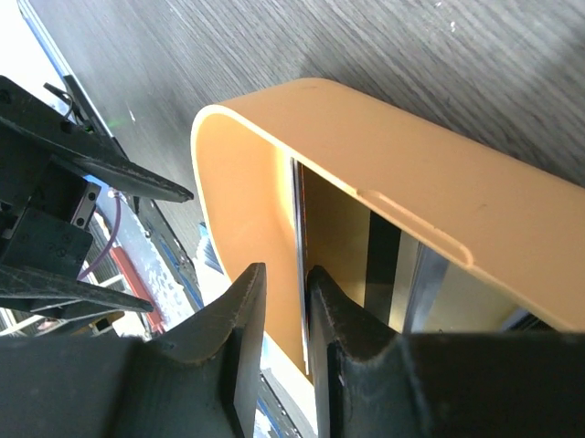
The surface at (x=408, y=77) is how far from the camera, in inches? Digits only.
4.3

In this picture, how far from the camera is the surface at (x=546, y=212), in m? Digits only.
0.074

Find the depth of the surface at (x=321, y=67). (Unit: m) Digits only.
0.135

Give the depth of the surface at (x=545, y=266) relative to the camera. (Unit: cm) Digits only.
6.3

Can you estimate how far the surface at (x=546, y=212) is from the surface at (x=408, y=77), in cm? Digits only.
5.4

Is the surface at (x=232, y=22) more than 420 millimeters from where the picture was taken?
No

